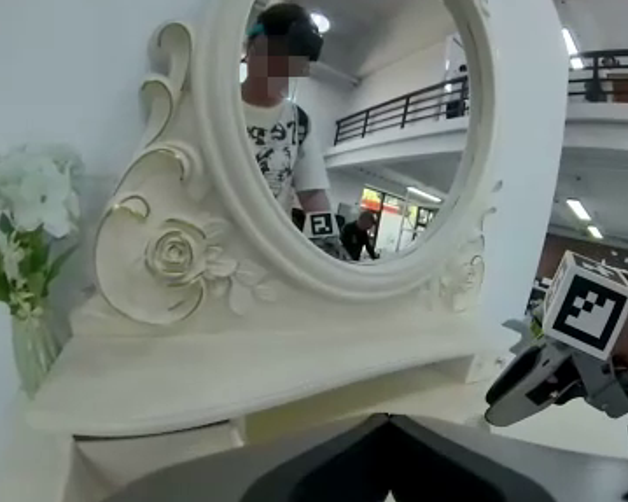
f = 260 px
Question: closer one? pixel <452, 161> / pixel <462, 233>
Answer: Pixel <462, 233>.

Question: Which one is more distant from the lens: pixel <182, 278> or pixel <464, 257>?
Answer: Pixel <464, 257>.

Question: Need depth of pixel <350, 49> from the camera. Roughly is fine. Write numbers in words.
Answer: Four hundred forty centimetres.

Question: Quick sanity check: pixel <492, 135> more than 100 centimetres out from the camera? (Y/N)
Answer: N.

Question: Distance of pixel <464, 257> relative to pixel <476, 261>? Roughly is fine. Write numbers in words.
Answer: Five centimetres.

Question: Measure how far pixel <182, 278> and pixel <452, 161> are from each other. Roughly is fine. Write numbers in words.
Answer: Four hundred thirteen centimetres.

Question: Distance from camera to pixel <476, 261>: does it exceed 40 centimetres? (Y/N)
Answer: Y.

